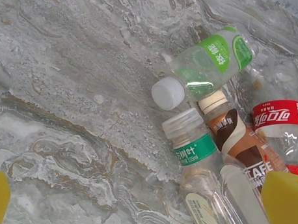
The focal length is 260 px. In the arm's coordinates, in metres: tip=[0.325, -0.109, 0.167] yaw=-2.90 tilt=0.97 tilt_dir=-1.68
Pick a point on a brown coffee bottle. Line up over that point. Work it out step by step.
Brown coffee bottle: at (238, 137)
Spot straight below the gripper: (55, 200)
Error right in the picture ~ 0.181 m
Error up in the picture ~ 0.065 m
Picture right, in the arm's axes = (cos(yaw), sin(yaw)) = (cos(-2.90), sin(-2.90)) = (-0.971, -0.239)
Picture up, in the arm's axes = (-sin(yaw), cos(yaw)) = (0.239, -0.971)
Move = error right * picture right + error up * picture up = 0.181 * (-0.971, -0.239) + 0.065 * (0.239, -0.971) = (-0.160, -0.106) m
Goal = tip + move = (0.325, -0.109) + (-0.160, -0.106) = (0.165, -0.215) m
Distance to move = sqrt((-0.160)**2 + (-0.106)**2) = 0.192 m
Lined up already (within 0.02 m)? 0.192 >= 0.02, so no
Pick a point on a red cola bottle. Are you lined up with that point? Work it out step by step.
Red cola bottle: at (279, 118)
Spot straight below the gripper: (55, 200)
Error right in the picture ~ 0.242 m
Error up in the picture ~ 0.093 m
Picture right, in the arm's axes = (cos(yaw), sin(yaw)) = (cos(-2.90), sin(-2.90)) = (-0.971, -0.239)
Picture up, in the arm's axes = (-sin(yaw), cos(yaw)) = (0.239, -0.971)
Move = error right * picture right + error up * picture up = 0.242 * (-0.971, -0.239) + 0.093 * (0.239, -0.971) = (-0.213, -0.148) m
Goal = tip + move = (0.325, -0.109) + (-0.213, -0.148) = (0.112, -0.257) m
Distance to move = sqrt((-0.213)**2 + (-0.148)**2) = 0.259 m
Lined up (within 0.02 m)? 0.259 >= 0.02, so no
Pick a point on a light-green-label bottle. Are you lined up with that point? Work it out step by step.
Light-green-label bottle: at (206, 66)
Spot straight below the gripper: (55, 200)
Error right in the picture ~ 0.129 m
Error up in the picture ~ 0.132 m
Picture right, in the arm's axes = (cos(yaw), sin(yaw)) = (cos(-2.90), sin(-2.90)) = (-0.971, -0.239)
Picture up, in the arm's axes = (-sin(yaw), cos(yaw)) = (0.239, -0.971)
Move = error right * picture right + error up * picture up = 0.129 * (-0.971, -0.239) + 0.132 * (0.239, -0.971) = (-0.094, -0.159) m
Goal = tip + move = (0.325, -0.109) + (-0.094, -0.159) = (0.231, -0.268) m
Distance to move = sqrt((-0.094)**2 + (-0.159)**2) = 0.185 m
Lined up (within 0.02 m)? 0.185 >= 0.02, so no
